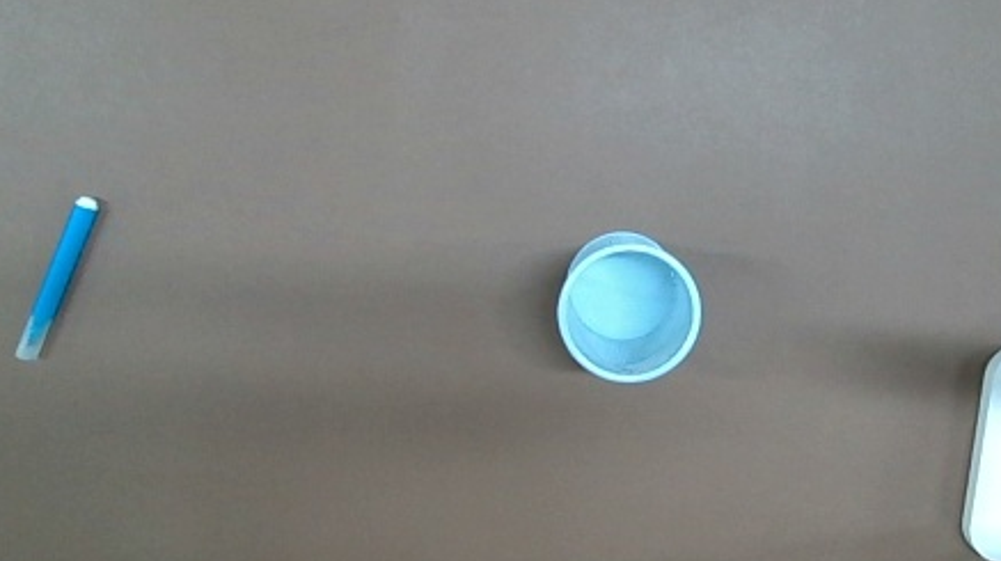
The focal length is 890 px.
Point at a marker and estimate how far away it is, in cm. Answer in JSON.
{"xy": [81, 220], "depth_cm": 64.4}
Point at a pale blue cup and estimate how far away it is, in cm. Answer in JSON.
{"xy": [631, 301], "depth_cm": 65.1}
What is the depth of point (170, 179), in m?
0.651
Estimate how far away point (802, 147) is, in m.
0.643
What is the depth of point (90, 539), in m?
0.690
